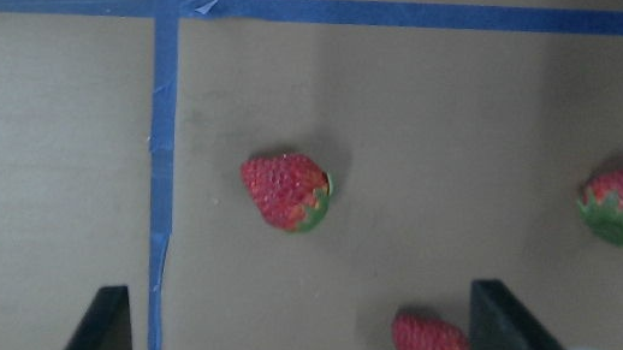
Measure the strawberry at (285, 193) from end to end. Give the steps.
Real size: about 3.3 cm
Edge pixels: (249, 193), (331, 193)
Size in the image = 331 - 249 = 82 px
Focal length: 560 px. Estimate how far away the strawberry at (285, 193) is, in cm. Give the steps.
Depth = focal length * real size / size in the image = 560 * 3.3 / 82 = 22.5 cm
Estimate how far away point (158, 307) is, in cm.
25.9
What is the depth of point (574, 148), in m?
0.243
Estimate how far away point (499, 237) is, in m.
0.251
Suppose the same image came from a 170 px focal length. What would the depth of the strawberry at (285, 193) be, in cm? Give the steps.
Depth = focal length * real size / size in the image = 170 * 3.3 / 82 = 6.8 cm
